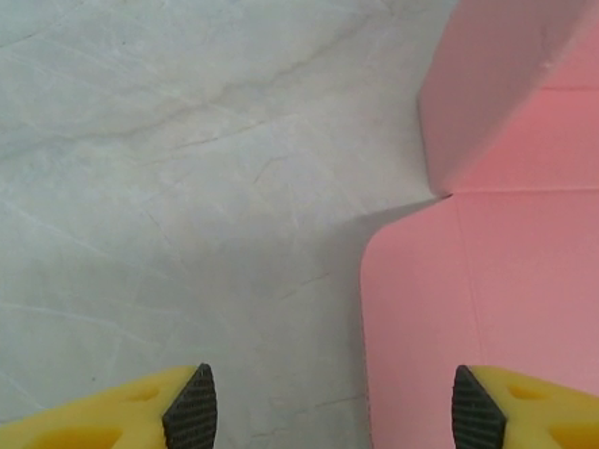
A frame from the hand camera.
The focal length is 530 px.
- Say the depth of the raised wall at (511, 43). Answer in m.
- 0.116 metres from the camera.
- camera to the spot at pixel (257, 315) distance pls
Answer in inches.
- About 6.0 inches from the camera.
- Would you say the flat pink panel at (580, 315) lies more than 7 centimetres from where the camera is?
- Yes
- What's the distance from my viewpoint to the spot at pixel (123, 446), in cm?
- Approximately 6.7 centimetres.
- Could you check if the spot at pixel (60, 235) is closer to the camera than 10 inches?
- Yes
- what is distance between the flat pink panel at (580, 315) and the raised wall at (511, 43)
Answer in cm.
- approx 8.6 centimetres
